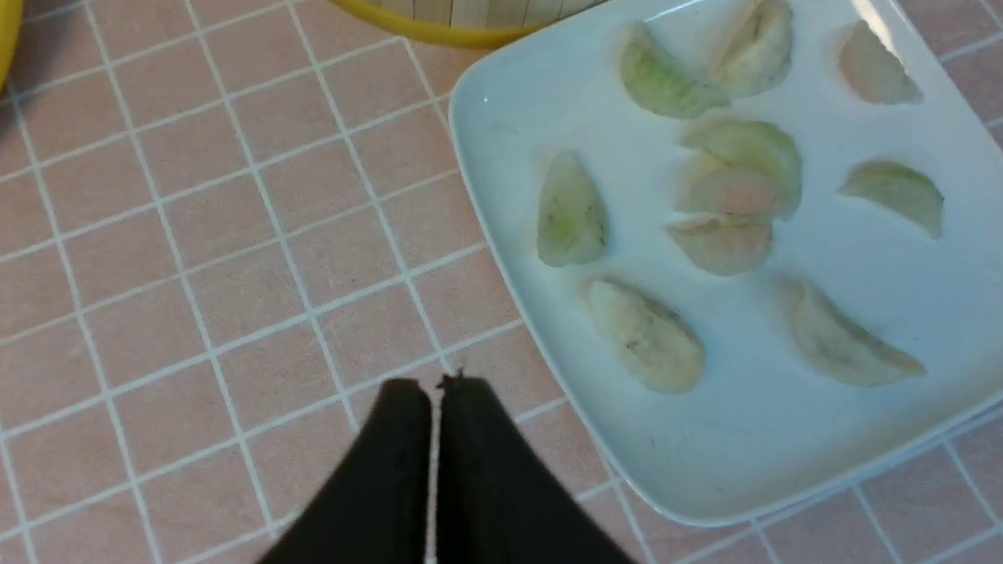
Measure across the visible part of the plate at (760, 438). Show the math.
True size ≈ 23.5 cm
Opposite edges: (533, 333), (982, 126)
Size in pixels = sqrt((982 - 533)^2 + (333 - 126)^2) = 494 px
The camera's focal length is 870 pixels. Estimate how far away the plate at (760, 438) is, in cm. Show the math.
Depth = focal length * true size / size in pixels = 870 * 23.5 / 494 = 41.4 cm
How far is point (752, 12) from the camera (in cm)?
43.3
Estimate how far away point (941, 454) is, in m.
0.38
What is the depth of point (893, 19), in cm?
42.6
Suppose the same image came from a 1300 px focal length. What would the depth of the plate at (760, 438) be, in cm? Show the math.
Depth = focal length * true size / size in pixels = 1300 * 23.5 / 494 = 61.8 cm
